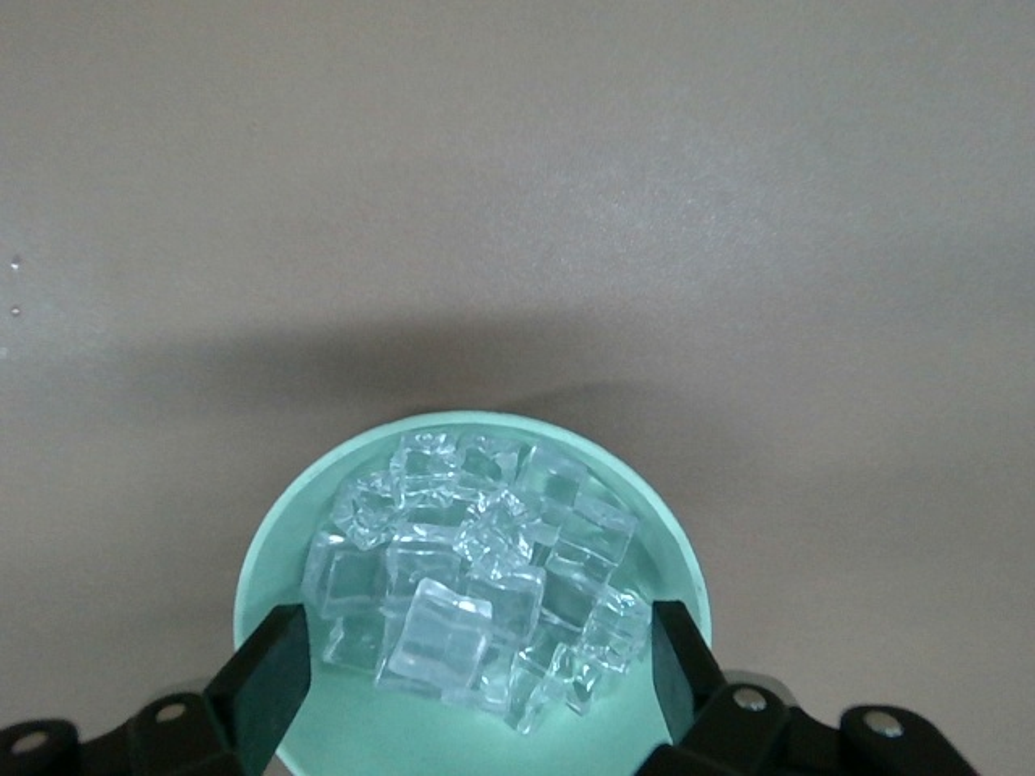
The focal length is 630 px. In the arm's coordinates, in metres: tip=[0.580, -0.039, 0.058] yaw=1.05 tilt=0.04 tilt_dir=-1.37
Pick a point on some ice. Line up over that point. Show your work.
Ice: pixel (447, 629)
Going straight down, the gripper lands at: (489, 558)
Gap right in the image ~ -0.015 m
Gap up in the image ~ -0.025 m
Image right, in the arm's axes = (cos(yaw), sin(yaw)) = (cos(1.05), sin(1.05)) = (0.498, 0.867)
Image up, in the arm's axes = (-sin(yaw), cos(yaw)) = (-0.867, 0.498)
Move = gap right * image right + gap up * image up = -0.015 * (0.498, 0.867) + (-0.025) * (-0.867, 0.498) = (0.014, -0.025) m
New position = tip + move = (0.580, -0.039) + (0.014, -0.025) = (0.594, -0.064) m
Length of the move = sqrt(0.014**2 + (-0.025)**2) = 0.029 m
Lined up before the move (within 0.02 m)? 0.029 >= 0.02, so no
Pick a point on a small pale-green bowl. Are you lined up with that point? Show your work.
Small pale-green bowl: pixel (353, 728)
Going straight down, the gripper lands at: (489, 558)
Gap right in the image ~ -0.044 m
Gap up in the image ~ -0.054 m
Image right, in the arm's axes = (cos(yaw), sin(yaw)) = (cos(1.05), sin(1.05)) = (0.498, 0.867)
Image up, in the arm's axes = (-sin(yaw), cos(yaw)) = (-0.867, 0.498)
Move = gap right * image right + gap up * image up = -0.044 * (0.498, 0.867) + (-0.054) * (-0.867, 0.498) = (0.025, -0.065) m
New position = tip + move = (0.580, -0.039) + (0.025, -0.065) = (0.605, -0.104) m
Length of the move = sqrt(0.025**2 + (-0.065)**2) = 0.070 m
Lined up (within 0.02 m)? 0.070 >= 0.02, so no
